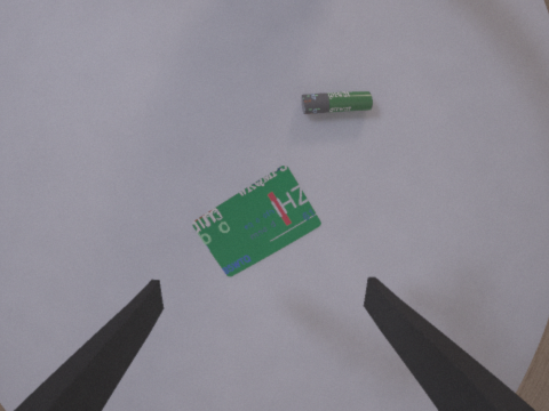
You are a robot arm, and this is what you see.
For alignment with the battery near (336, 102), the direction of travel is right.
Relative to the camera, the battery near (336, 102) sits at a depth of 6.9 inches.
The remaining forward travel before the fingers are even with point (238, 158) is 3.4 inches.
Along where the gripper points, the separation between its tips and the card near (257, 222) is 3.4 inches.
The horizontal offset in the image from the tool tip to the card near (257, 222) is 0.1 inches to the left.
Along its own axes, the gripper should go toward point (386, 6) by 4.0 inches to the right and 7.7 inches up.
